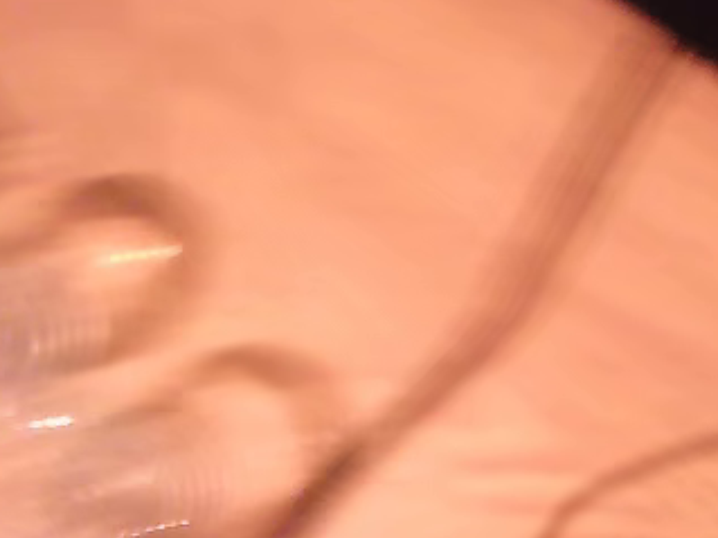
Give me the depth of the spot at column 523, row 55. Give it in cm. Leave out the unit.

34.7

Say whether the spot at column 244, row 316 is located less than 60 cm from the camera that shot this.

yes

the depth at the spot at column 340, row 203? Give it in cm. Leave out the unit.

34.3

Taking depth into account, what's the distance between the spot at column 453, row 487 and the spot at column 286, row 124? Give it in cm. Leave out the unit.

13.4

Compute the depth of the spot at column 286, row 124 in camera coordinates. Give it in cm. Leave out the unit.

35.5

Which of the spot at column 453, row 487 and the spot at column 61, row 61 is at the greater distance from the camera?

spot at column 61, row 61

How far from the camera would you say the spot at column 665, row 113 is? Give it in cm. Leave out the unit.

33.1

